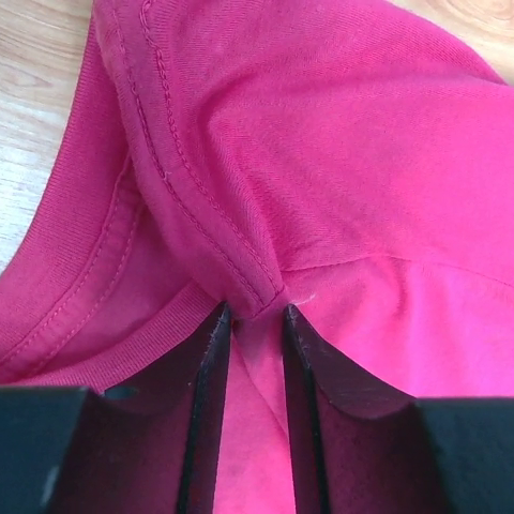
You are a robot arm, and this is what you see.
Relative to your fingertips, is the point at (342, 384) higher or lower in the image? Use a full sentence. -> In the image, the point at (342, 384) appears lower than the fingertips.
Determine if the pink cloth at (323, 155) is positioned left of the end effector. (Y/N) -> N
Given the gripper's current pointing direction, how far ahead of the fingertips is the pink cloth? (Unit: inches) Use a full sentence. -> Projected onto the approach axis, the distance from the fingertips to the pink cloth comes to 1.6in.
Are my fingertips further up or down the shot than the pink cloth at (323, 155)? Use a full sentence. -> The fingertips are further down in the shot.
